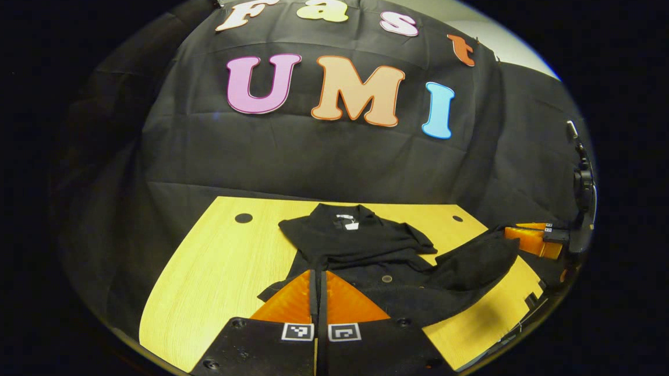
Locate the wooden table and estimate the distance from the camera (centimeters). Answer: (210, 273), 25.9 centimetres
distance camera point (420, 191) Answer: 74.8 centimetres.
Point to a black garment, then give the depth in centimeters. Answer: (356, 241), 39.5 centimetres
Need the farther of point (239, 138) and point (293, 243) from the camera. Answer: Point (239, 138).
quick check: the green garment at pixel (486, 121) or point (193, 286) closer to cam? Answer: Not in this picture.
